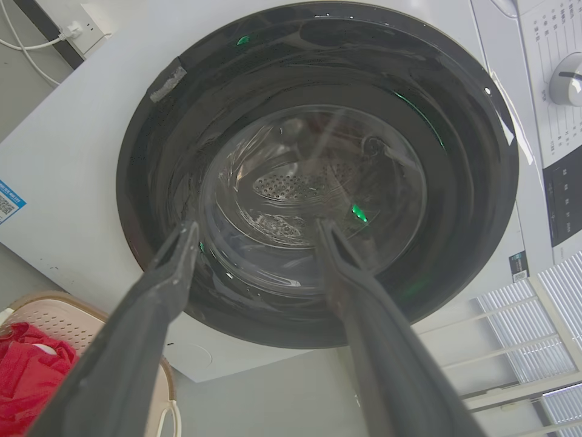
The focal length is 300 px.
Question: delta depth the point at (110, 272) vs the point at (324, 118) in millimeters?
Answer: 122 millimetres

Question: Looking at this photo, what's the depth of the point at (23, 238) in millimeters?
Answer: 436 millimetres

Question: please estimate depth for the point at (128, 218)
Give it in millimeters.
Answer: 376 millimetres

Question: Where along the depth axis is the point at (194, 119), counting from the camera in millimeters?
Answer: 315 millimetres

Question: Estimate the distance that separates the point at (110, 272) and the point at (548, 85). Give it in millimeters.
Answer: 672 millimetres

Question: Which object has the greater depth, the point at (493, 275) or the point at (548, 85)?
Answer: the point at (493, 275)

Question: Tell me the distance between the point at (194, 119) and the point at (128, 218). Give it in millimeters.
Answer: 166 millimetres

